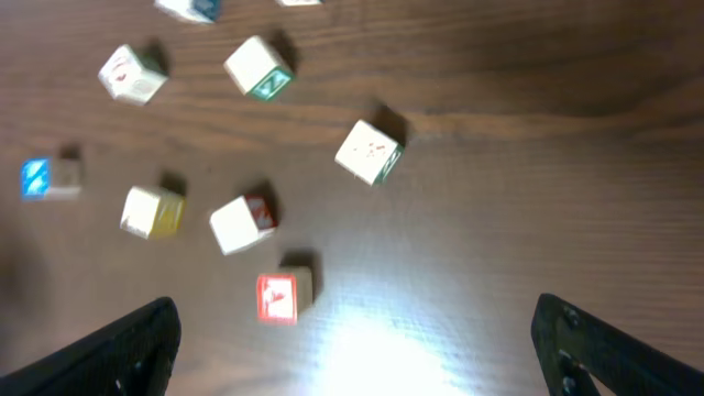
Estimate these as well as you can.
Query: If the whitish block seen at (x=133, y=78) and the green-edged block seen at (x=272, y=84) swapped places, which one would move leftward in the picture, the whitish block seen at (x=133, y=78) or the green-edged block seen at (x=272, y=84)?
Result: the green-edged block
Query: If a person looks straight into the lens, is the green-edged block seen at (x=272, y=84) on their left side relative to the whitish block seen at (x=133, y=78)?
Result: yes
